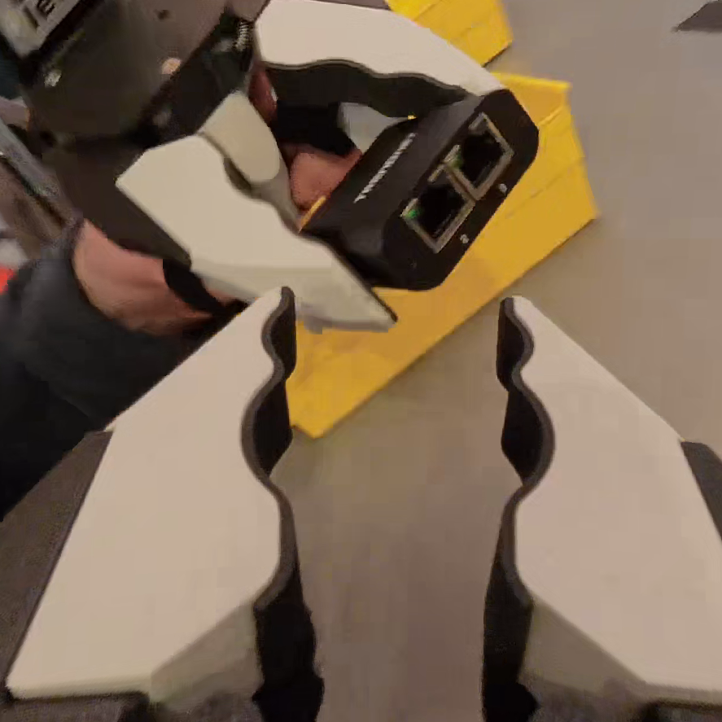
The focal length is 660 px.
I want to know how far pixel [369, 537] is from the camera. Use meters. Around 0.383 m
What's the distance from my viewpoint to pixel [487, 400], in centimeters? Around 40.6 cm
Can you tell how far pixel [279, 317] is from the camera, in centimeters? Around 12.2 cm
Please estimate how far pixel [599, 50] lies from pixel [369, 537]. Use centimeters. Around 56.8 cm
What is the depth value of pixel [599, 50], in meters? Around 0.669 m
